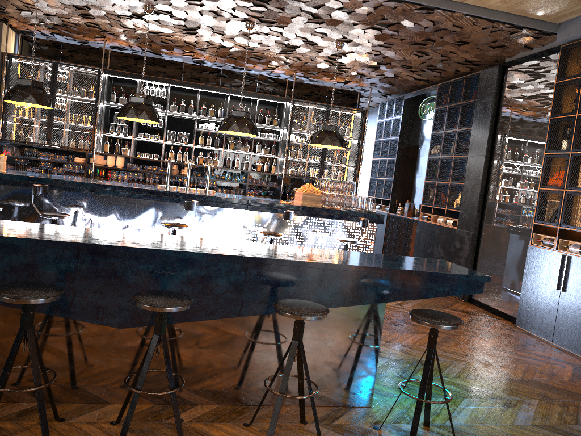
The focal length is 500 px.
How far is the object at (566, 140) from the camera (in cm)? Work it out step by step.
Endpoints: (568, 127), (564, 150)
Real span ≈ 28.4 cm
Span in pixels = √((568 − 564)² + (150 − 127)²) = 23 px
Depth = focal length × real span ÷ span in pixels = 500 × 28.4 ÷ 23 = 617.4 cm
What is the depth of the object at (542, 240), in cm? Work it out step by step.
Endpoints: (532, 238), (555, 242)
Real span ≈ 28.2 cm
Span in pixels = √((555 − 532)² + (242 − 238)²) = 23 px
Depth = focal length × real span ÷ span in pixels = 500 × 28.2 ÷ 23 = 613.0 cm
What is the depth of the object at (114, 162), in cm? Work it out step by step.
Endpoints: (106, 161), (124, 161)
Real span ≈ 33.4 cm
Span in pixels = 124 − 106 = 18 px
Depth = focal length × real span ÷ span in pixels = 500 × 33.4 ÷ 18 = 927.8 cm
